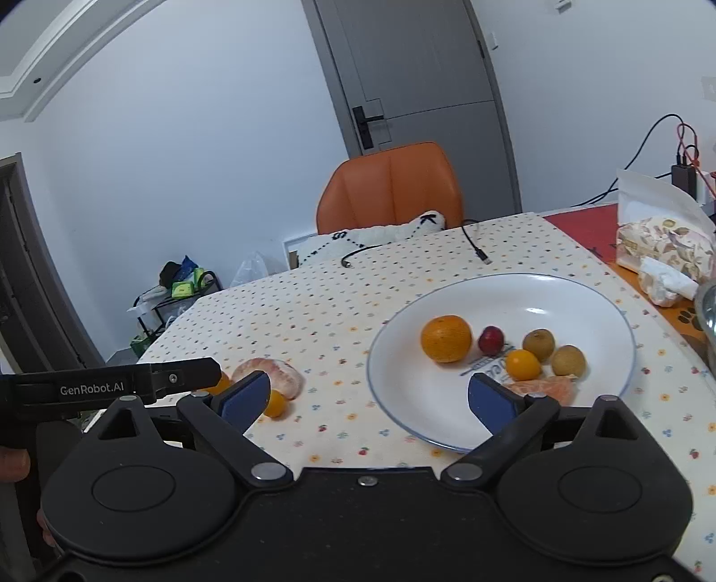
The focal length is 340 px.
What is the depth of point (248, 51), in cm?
139.2
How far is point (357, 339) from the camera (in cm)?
36.1
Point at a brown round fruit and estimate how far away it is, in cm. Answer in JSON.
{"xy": [538, 342], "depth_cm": 23.1}
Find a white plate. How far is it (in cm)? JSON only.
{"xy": [424, 395], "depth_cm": 25.0}
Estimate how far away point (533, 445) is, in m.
0.068
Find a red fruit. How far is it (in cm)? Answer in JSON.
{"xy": [491, 342], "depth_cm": 25.6}
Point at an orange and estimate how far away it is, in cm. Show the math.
Pixel: (446, 338)
Endpoints: (421, 344), (471, 334)
Apparent size = √((471 − 421)² + (344 − 334)²) = 51 px
Actual size ≈ 4.1 cm
Depth = focal length × actual size ÷ apparent size = 340 × 4.1 ÷ 51 = 27.3 cm
